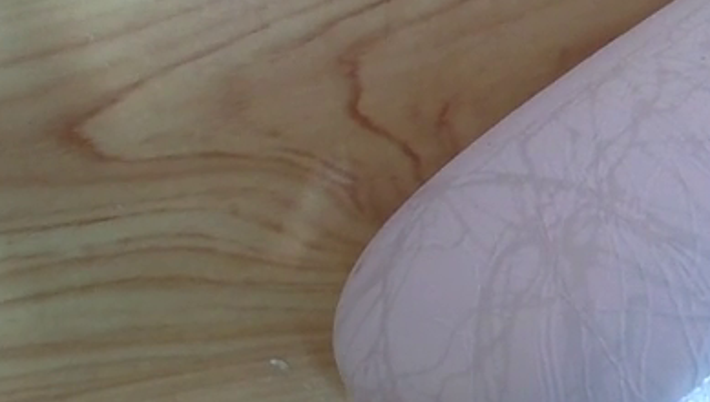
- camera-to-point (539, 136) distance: 93 mm
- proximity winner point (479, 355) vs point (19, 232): point (479, 355)
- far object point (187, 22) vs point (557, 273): point (187, 22)
